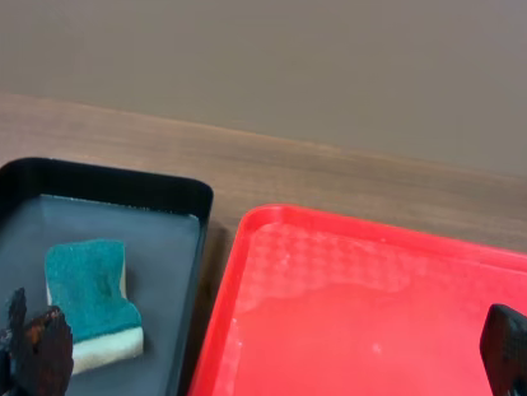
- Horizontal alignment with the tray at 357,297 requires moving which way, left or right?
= right
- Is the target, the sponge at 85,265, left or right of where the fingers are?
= left
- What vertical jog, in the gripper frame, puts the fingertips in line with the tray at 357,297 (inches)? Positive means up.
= -6.6
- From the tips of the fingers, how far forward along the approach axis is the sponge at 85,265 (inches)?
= 6.2
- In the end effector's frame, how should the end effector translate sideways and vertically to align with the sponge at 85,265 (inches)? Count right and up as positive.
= -5.2, -4.1
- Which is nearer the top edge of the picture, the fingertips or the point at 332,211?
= the point at 332,211
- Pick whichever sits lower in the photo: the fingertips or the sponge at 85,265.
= the fingertips
